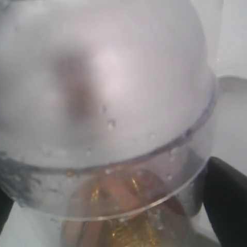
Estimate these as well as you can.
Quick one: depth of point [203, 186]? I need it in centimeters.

12.2 centimeters.

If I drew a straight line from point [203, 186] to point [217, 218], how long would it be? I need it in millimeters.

16 millimeters.

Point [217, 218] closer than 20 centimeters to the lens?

Yes.

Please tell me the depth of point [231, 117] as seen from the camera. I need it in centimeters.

30.3 centimeters.

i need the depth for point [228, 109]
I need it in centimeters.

31.7 centimeters.

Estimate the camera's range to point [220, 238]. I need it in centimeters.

10.8 centimeters.

